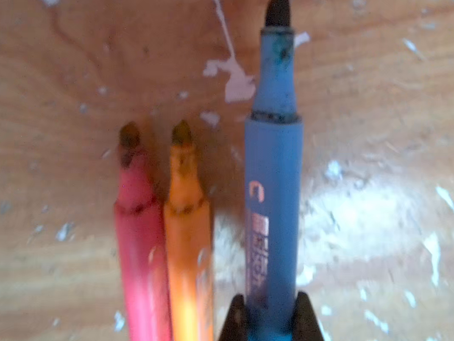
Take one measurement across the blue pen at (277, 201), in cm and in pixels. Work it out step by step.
True span ≈ 1.3 cm
Endpoints: (245, 201), (299, 201)
Span in the image = 299 - 245 = 54 px
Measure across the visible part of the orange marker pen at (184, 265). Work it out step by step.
True span ≈ 1.5 cm
Endpoints: (168, 267), (211, 263)
Span in the image = √((211 - 168)² + (267 - 263)²) = 43 px
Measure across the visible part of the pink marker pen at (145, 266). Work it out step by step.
True span ≈ 1.5 cm
Endpoints: (121, 269), (166, 265)
Span in the image = √((166 - 121)² + (269 - 265)²) = 45 px
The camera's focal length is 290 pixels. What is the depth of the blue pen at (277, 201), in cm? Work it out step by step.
Distance = focal length × true span / span in the image = 290 × 1.3 / 54 = 7.0 cm
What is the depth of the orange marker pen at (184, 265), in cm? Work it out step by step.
Distance = focal length × true span / span in the image = 290 × 1.5 / 43 = 10.1 cm
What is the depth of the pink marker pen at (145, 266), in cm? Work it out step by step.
Distance = focal length × true span / span in the image = 290 × 1.5 / 45 = 9.7 cm
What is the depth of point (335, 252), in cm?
11.3
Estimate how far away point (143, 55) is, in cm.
8.8
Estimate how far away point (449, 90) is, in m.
0.094
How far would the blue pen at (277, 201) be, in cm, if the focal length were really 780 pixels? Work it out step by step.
Distance = focal length × true span / span in the image = 780 × 1.3 / 54 = 18.8 cm
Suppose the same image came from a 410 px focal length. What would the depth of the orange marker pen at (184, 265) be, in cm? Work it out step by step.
Distance = focal length × true span / span in the image = 410 × 1.5 / 43 = 14.3 cm
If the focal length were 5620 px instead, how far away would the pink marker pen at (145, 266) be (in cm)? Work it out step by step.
Distance = focal length × true span / span in the image = 5620 × 1.5 / 45 = 187.3 cm
